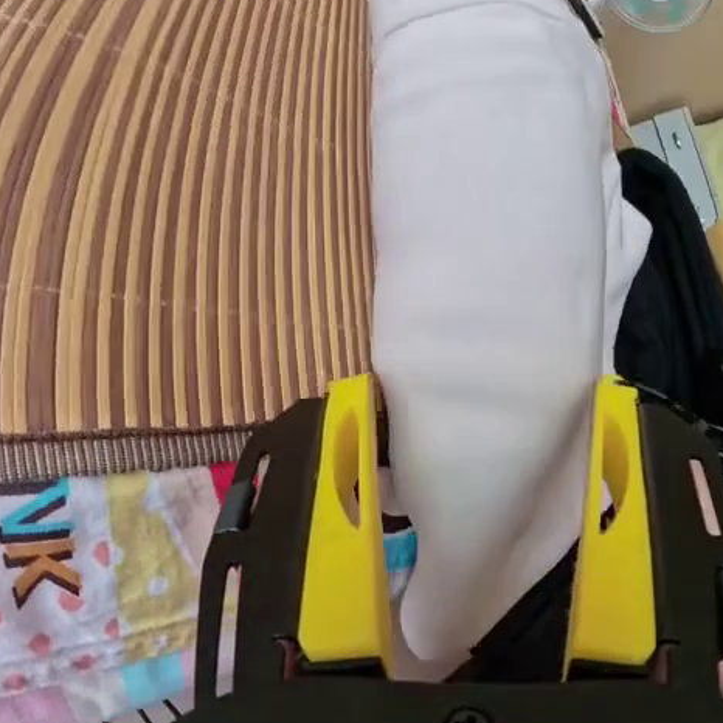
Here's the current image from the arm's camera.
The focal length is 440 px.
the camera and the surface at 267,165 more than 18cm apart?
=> Yes
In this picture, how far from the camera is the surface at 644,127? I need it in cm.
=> 219.4
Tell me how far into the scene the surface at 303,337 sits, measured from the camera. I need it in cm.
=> 25.3
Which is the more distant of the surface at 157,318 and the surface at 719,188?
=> surface at 719,188
